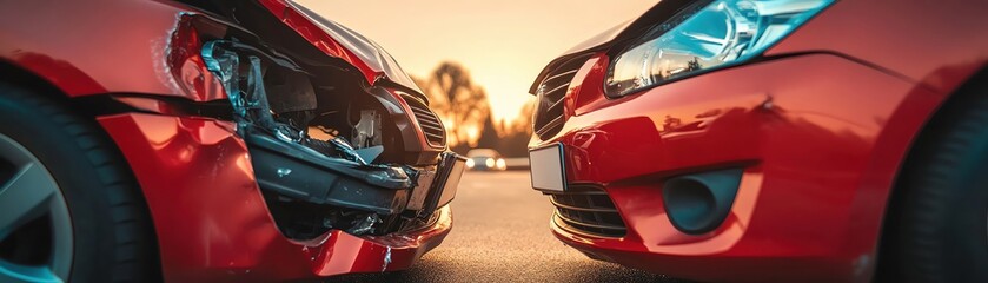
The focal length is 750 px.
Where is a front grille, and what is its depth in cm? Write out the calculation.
Pixel: (554, 98)
Endpoints: (538, 137), (570, 59)
Span in pixels = sqrt((570 - 538)^2 + (137 - 59)^2) = 84 px
True span ≈ 23.4 cm
Depth = focal length * true span / span in pixels = 750 * 23.4 / 84 = 208.9 cm
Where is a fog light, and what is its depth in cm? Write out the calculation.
Pixel: (701, 199)
Endpoints: (668, 215), (743, 172)
Span in pixels = sqrt((743 - 668)^2 + (215 - 172)^2) = 86 px
True span ≈ 17.1 cm
Depth = focal length * true span / span in pixels = 750 * 17.1 / 86 = 149.1 cm
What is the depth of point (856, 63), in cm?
136.3
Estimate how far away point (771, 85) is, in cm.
139.6
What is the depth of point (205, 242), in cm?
148.3
